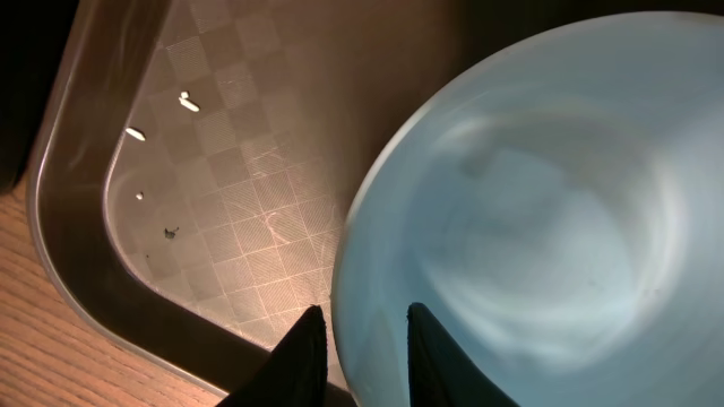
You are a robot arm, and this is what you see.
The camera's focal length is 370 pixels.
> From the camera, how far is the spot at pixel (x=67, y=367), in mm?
151 mm
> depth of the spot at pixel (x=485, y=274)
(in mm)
119 mm
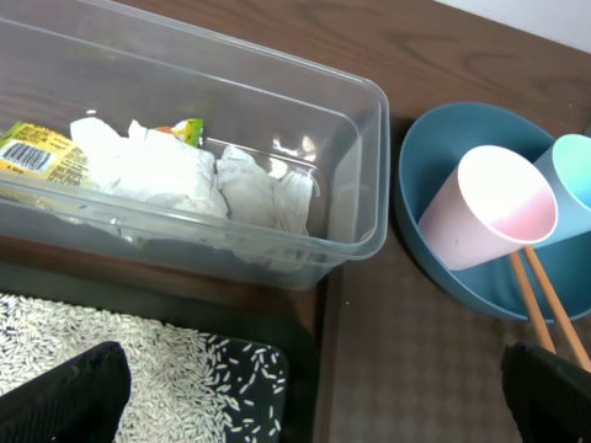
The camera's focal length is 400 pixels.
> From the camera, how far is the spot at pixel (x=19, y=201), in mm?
204 mm
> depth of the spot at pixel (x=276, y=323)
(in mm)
247 mm
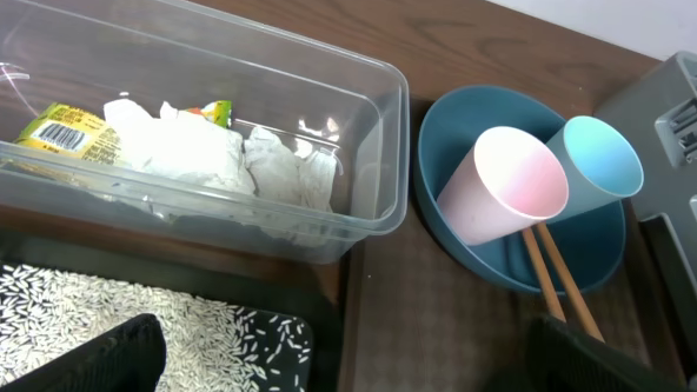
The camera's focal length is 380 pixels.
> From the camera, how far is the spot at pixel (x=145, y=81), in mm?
303 mm
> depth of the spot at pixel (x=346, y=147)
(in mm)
338 mm
